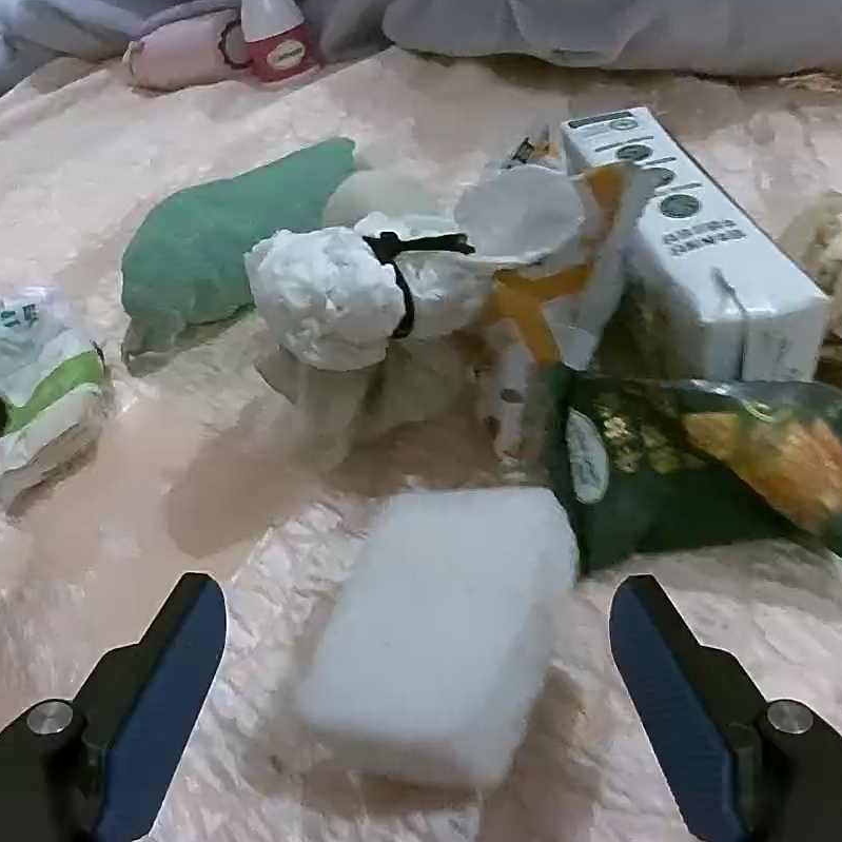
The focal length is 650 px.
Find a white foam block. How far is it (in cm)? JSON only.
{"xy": [432, 662], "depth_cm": 11.1}
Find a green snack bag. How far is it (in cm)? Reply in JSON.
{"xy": [729, 470], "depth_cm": 13.0}
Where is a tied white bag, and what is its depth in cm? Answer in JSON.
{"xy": [350, 293], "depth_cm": 14.2}
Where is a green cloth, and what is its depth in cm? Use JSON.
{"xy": [213, 239], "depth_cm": 24.7}
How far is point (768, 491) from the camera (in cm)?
12.1
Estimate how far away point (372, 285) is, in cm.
14.2
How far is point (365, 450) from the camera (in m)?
0.196
